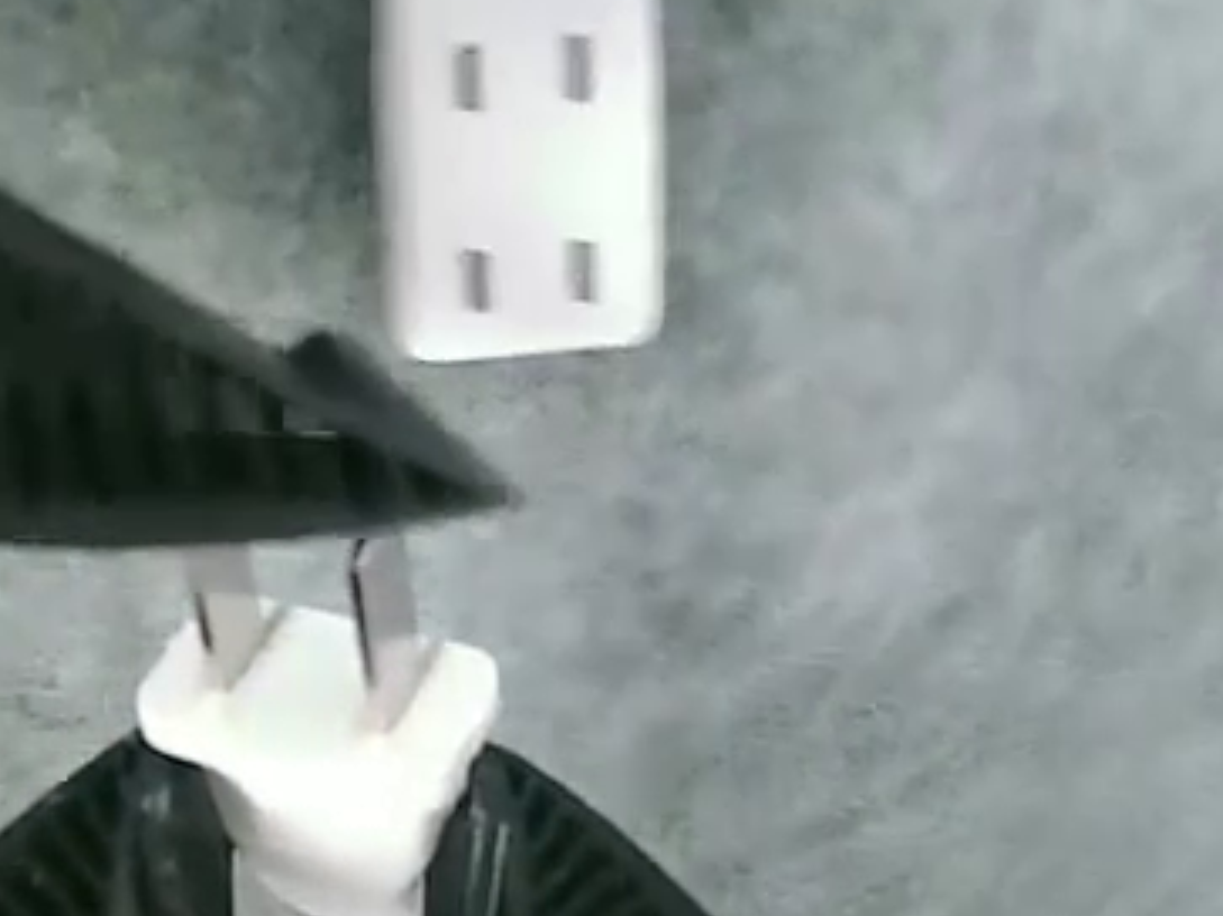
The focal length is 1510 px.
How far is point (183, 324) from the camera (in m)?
0.09
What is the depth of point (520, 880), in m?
0.11
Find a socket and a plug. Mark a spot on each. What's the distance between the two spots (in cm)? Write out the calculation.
Socket: at (517, 85), depth: about 16.3 cm
Plug: at (318, 745), depth: about 11.2 cm
Gap across the image: about 6.7 cm
Depth gap = 16.3 - 11.2 = 5.1 cm
Total distance = sqrt(gap across the image^2 + depth gap^2) = sqrt(6.7^2 + 5.1^2) = 8.4 cm
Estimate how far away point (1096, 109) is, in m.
0.19
